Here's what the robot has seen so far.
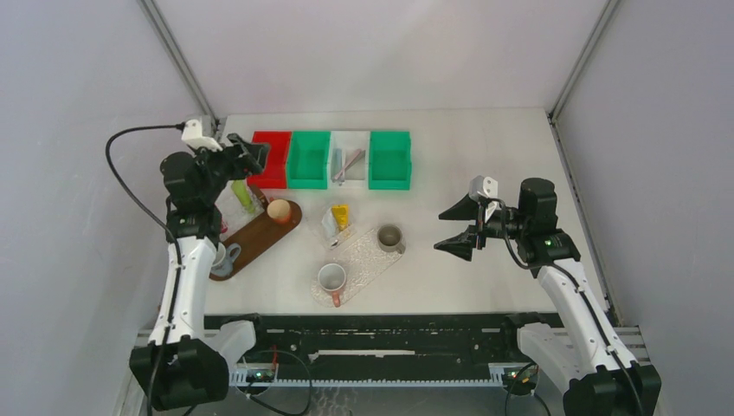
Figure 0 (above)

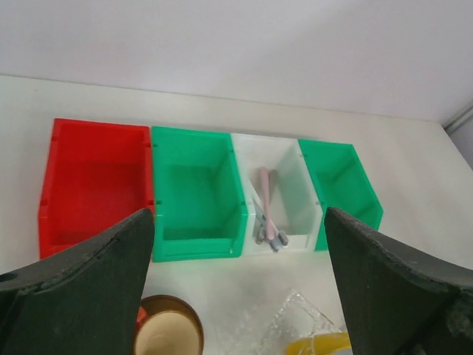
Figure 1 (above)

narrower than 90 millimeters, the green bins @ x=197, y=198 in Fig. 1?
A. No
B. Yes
A. No

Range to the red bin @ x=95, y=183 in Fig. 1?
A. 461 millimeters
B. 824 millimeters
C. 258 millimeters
A. 461 millimeters

